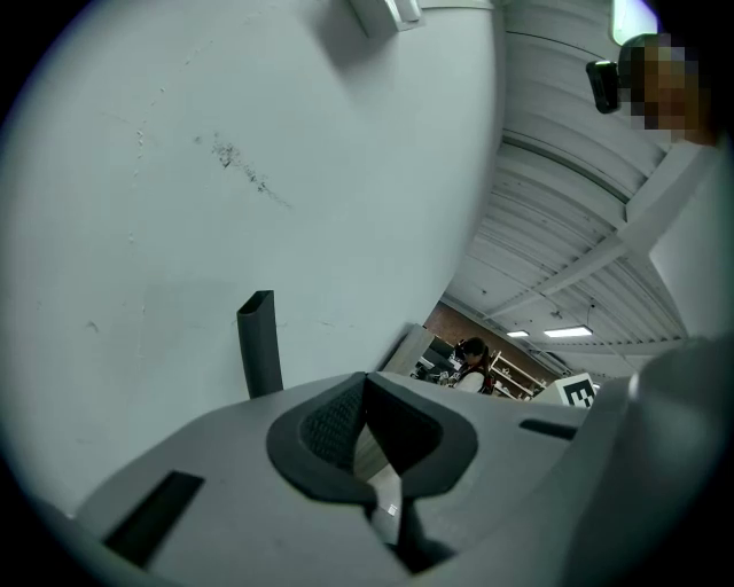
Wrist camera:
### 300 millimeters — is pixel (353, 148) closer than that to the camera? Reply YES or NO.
YES

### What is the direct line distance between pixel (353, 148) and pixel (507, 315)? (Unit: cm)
491.1

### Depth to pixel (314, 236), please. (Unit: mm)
223

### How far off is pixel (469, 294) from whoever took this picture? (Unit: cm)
405.8

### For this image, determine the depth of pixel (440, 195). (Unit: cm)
48.9

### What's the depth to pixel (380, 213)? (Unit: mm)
307

